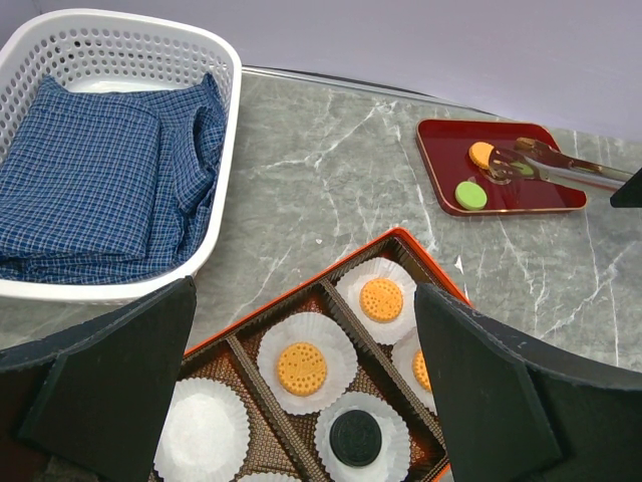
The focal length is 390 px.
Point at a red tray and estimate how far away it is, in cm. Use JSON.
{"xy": [444, 141], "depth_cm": 58.7}
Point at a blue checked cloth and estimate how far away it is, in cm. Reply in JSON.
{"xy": [110, 175], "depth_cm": 39.3}
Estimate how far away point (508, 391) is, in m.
0.074
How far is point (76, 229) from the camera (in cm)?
35.0
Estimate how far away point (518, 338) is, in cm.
9.0
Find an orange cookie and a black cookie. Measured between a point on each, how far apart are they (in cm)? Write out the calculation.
Orange cookie: pixel (302, 371), depth ~ 36.9 cm
Black cookie: pixel (355, 432), depth ~ 35.0 cm
Gap across the image ~ 6.9 cm
Depth gap = 36.9 - 35.0 = 1.9 cm
Straight-line distance = sqrt(gap across the image**2 + depth gap**2) = sqrt(6.9**2 + 1.9**2) = 7.2 cm
